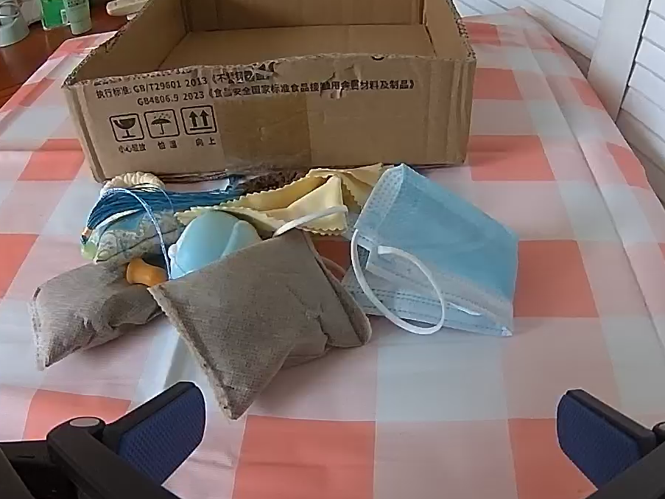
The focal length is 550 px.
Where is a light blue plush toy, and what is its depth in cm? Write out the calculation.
Location: (210, 235)
Edge pixels: (169, 255), (244, 220)
Size in pixels = sqrt((244 - 169)^2 + (255 - 220)^2) = 83 px
Real size: about 3.9 cm
Distance = focal length * real size / size in pixels = 550 * 3.9 / 83 = 25.8 cm
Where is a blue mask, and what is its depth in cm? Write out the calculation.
Location: (431, 259)
Edge pixels: (407, 330), (470, 204)
Size in pixels = sqrt((470 - 407)^2 + (330 - 204)^2) = 141 px
Real size: about 6.5 cm
Distance = focal length * real size / size in pixels = 550 * 6.5 / 141 = 25.4 cm
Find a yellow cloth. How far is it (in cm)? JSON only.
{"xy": [321, 189], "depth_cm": 27.4}
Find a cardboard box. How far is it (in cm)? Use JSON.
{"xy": [300, 65], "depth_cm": 29.3}
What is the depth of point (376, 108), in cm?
31.6
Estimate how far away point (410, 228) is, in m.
0.229
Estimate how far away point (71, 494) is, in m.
0.076
